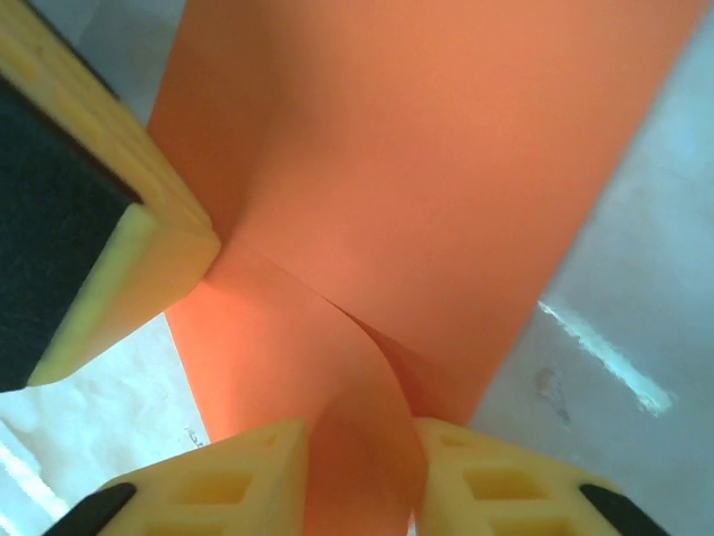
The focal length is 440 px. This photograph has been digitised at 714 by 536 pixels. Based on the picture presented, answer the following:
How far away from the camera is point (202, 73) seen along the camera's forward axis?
96 millimetres

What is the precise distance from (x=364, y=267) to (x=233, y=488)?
48 mm

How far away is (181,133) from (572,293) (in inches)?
3.56

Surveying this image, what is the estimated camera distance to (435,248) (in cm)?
9.0

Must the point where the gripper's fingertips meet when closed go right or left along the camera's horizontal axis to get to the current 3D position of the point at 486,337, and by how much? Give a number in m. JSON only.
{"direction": "right", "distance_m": 0.026}

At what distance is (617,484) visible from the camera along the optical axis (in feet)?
0.289

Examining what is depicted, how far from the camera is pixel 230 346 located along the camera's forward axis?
101 mm

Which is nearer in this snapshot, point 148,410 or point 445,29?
point 445,29

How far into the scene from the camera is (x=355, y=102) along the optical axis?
8.9 cm

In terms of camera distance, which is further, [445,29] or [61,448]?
[61,448]

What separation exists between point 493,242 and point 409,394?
3.7 cm

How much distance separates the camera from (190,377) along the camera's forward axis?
0.107 meters

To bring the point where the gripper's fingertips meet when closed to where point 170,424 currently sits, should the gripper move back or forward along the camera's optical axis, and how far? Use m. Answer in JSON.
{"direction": "forward", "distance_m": 0.018}

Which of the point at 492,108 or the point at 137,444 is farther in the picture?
the point at 137,444

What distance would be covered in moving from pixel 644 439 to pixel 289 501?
69mm

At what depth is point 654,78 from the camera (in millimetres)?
77

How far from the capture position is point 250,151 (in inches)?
3.77

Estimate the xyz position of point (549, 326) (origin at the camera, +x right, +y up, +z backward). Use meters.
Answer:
(0.038, -0.011, -0.087)

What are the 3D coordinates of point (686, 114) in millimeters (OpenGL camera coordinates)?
(59, 28, -77)

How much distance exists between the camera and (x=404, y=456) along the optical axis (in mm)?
90

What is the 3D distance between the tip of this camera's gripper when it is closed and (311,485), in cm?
1.6

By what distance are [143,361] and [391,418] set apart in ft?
0.212

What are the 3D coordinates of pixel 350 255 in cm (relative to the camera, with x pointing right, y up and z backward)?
(-0.1, 0.4, -9.4)

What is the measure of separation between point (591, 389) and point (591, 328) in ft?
0.040

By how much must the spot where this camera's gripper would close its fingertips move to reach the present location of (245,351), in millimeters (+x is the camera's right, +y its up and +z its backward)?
(-26, 17, -7)
